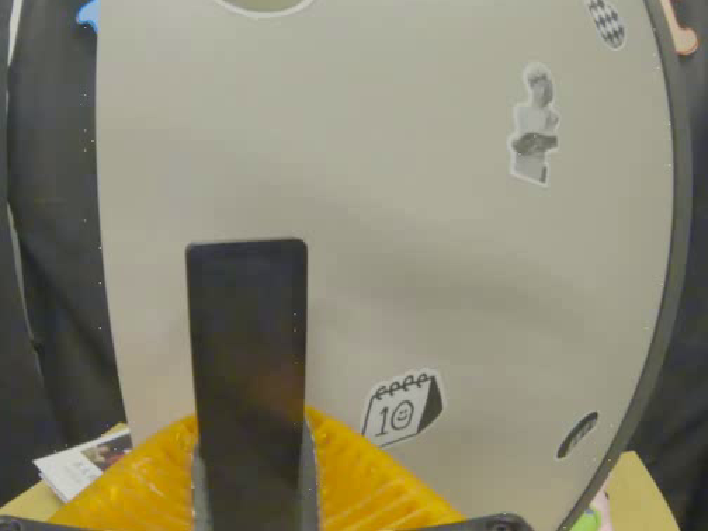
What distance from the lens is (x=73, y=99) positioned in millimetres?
717

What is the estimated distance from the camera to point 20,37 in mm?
662

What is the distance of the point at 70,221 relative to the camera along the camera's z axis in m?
0.770

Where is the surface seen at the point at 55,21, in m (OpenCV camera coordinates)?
(-0.604, -0.603, 0.669)

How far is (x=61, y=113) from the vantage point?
28.32 inches

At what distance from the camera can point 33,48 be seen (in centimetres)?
67.5

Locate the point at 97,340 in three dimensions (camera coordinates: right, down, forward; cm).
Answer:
(-52.5, 19.1, 82.6)

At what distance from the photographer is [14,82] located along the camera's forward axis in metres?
0.684

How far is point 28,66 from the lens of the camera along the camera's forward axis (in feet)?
2.239

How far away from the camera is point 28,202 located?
748mm

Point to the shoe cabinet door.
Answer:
(405,188)
